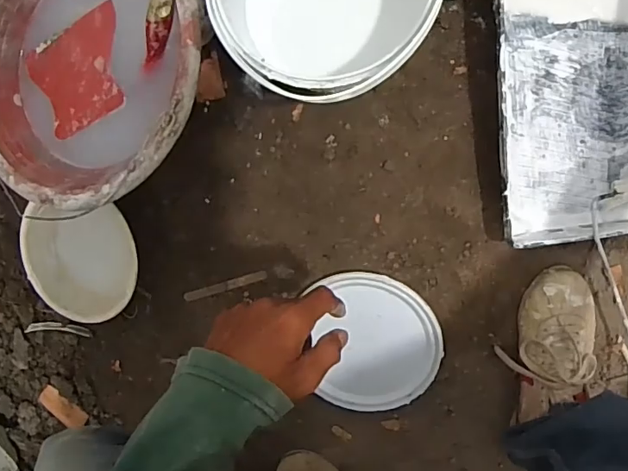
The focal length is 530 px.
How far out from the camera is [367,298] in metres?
0.592

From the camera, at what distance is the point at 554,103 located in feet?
1.680

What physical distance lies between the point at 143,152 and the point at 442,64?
0.333m

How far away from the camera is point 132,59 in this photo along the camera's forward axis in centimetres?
48.1

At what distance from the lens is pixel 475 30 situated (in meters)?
0.535

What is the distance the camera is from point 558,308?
56.1 centimetres

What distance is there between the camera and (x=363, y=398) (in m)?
0.623

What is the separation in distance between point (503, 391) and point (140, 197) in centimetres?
50.7

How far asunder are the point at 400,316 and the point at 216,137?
0.284 m

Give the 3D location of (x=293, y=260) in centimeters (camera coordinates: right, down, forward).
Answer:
(-2.5, 2.9, 61.1)

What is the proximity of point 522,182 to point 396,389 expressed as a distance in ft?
0.935

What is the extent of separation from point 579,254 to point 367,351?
279mm

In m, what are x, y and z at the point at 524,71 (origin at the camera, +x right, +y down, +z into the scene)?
(0.216, -0.172, 0.506)

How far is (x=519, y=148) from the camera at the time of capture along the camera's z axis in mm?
528

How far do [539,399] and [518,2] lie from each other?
17.81 inches

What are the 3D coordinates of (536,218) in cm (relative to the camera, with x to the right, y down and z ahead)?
(24.1, -1.7, 54.6)

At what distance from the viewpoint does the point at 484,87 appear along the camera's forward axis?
0.540m

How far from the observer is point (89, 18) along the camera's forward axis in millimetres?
478
